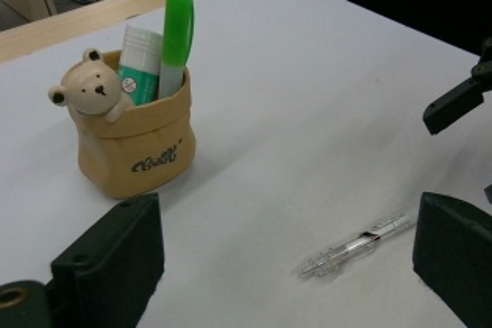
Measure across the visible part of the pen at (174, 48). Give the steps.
Real size ≈ 1.5 cm
Edge pixels: (163, 48), (190, 50)
Size in the image = √((190 − 163)² + (50 − 48)²) = 27 px
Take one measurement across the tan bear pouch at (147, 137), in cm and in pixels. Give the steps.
Real size ≈ 8.0 cm
Edge pixels: (79, 162), (189, 122)
Size in the image = √((189 − 79)² + (162 − 122)²) = 117 px
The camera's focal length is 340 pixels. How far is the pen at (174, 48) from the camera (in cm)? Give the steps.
Depth = focal length × real size ÷ size in the image = 340 × 1.5 ÷ 27 = 18.9 cm
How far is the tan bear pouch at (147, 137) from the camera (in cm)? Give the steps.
Depth = focal length × real size ÷ size in the image = 340 × 8.0 ÷ 117 = 23.2 cm
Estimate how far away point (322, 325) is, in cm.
20.7
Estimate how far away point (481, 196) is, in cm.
29.1
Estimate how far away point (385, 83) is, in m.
0.383
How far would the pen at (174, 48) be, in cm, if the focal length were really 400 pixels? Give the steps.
Depth = focal length × real size ÷ size in the image = 400 × 1.5 ÷ 27 = 22.2 cm
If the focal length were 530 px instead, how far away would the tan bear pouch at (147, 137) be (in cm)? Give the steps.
Depth = focal length × real size ÷ size in the image = 530 × 8.0 ÷ 117 = 36.2 cm
